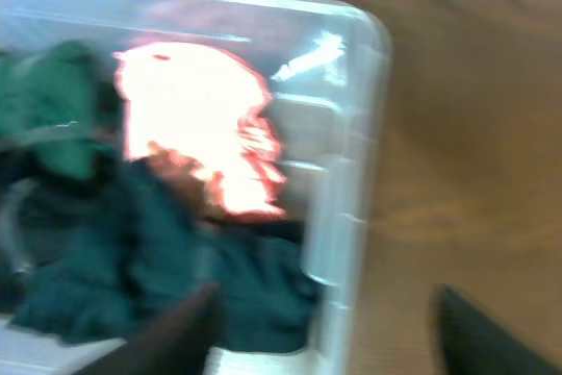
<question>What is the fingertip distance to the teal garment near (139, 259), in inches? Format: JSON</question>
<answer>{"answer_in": 8.2}</answer>
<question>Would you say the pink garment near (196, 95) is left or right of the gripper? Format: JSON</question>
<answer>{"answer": "left"}</answer>
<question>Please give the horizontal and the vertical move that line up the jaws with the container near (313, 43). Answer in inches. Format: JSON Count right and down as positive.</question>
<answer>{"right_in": -0.6, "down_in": -2.4}</answer>
